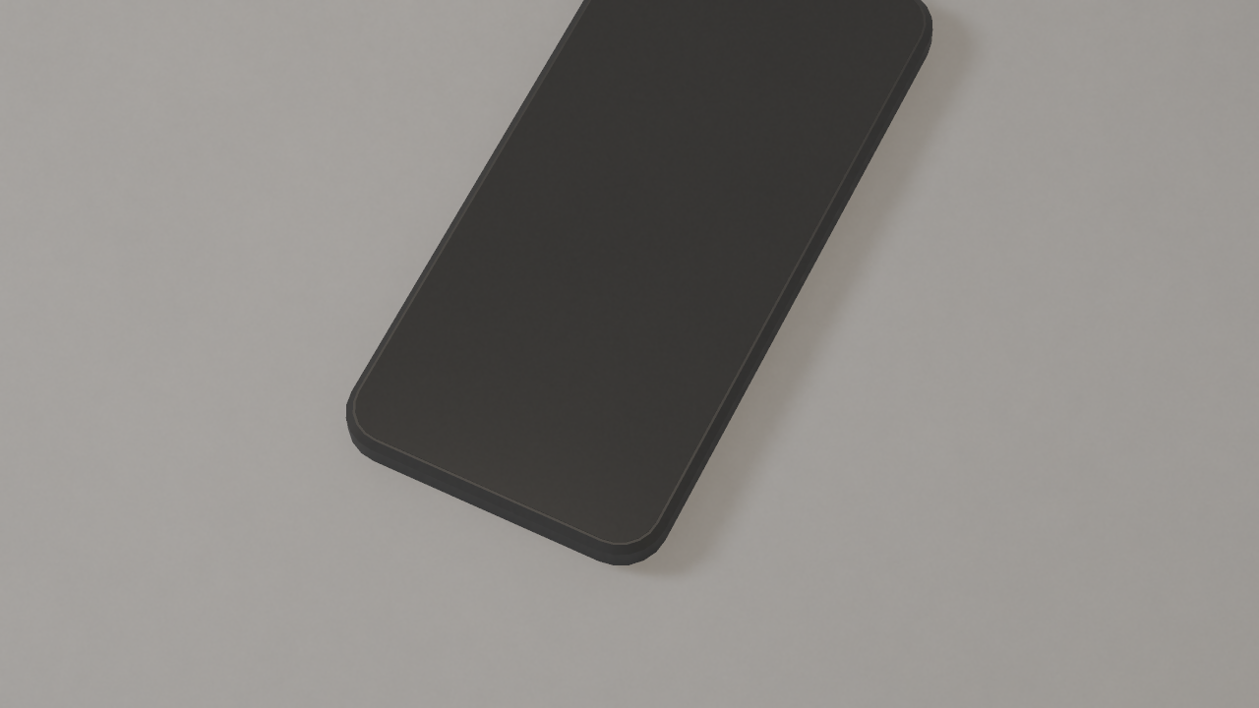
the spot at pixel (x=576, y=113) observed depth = 788 millimeters
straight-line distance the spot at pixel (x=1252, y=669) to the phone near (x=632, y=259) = 150 millimeters
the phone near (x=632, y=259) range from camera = 772 millimeters
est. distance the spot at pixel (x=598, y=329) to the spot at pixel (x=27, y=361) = 118 millimeters
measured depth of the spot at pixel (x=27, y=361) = 773 millimeters
